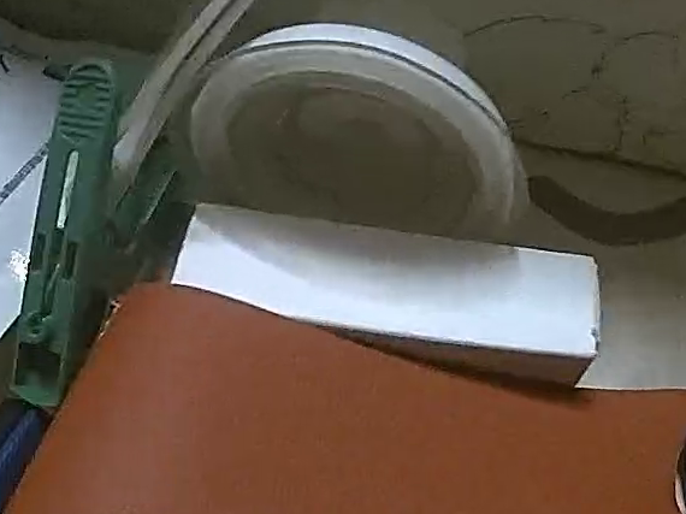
Operator: In pixel coordinates, is x of the green clip seen at (64,235) minus x of the brown leather wallet seen at (359,512) negative or positive?
Robot: negative
Operator: So that the arms' paths don't cross, which object should the left-hand arm in the image handle, the green clip seen at (64,235) or the brown leather wallet seen at (359,512)?
Robot: the green clip
